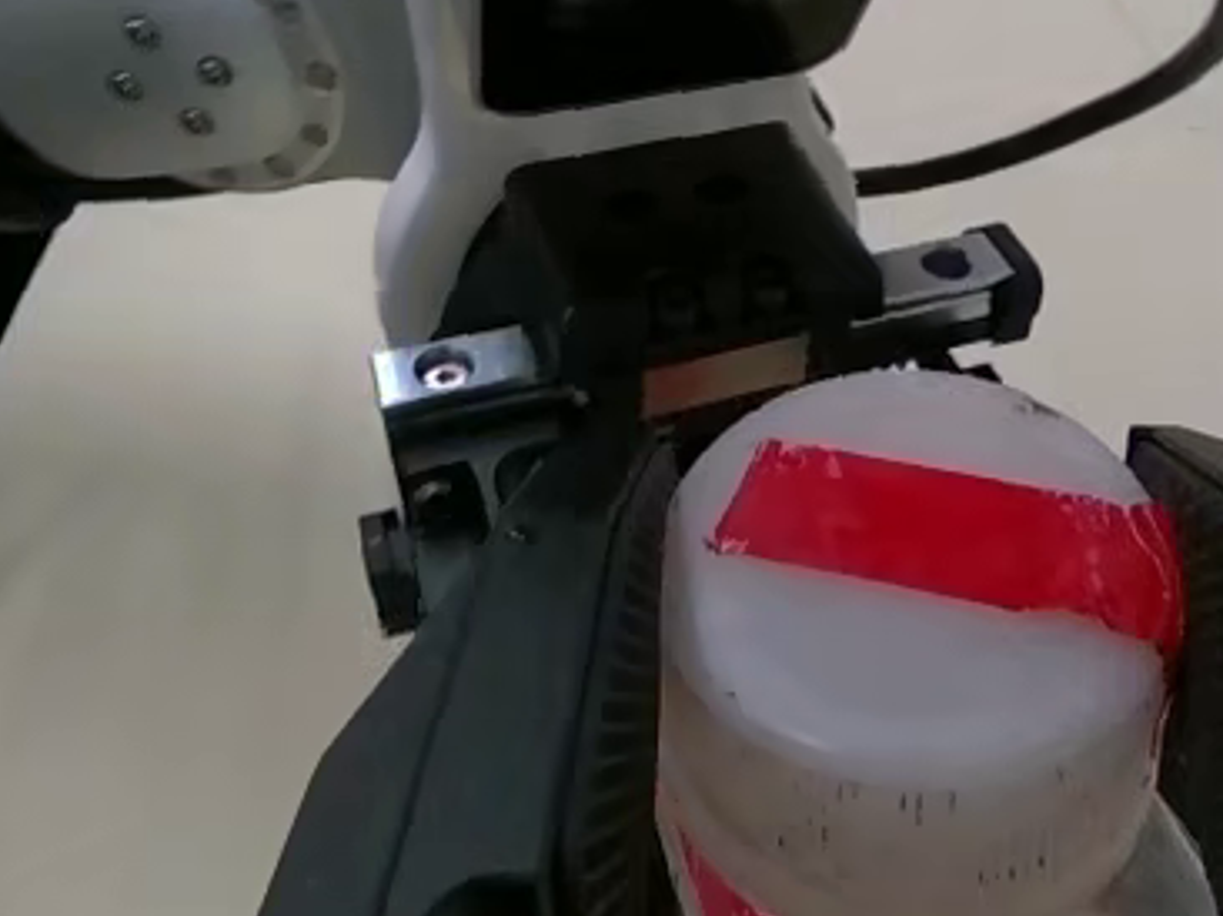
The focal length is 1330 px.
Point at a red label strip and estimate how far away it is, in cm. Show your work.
Position in the image: (873, 519)
Endpoints: (744, 483), (1177, 584)
Span in pixels = √((1177 - 744)² + (584 - 483)²) = 445 px
Real span ≈ 2.9 cm
Depth = focal length × real span / span in pixels = 1330 × 2.9 / 445 = 8.7 cm
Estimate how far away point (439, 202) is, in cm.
15.8
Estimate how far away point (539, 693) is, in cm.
6.7
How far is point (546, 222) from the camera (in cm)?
14.8
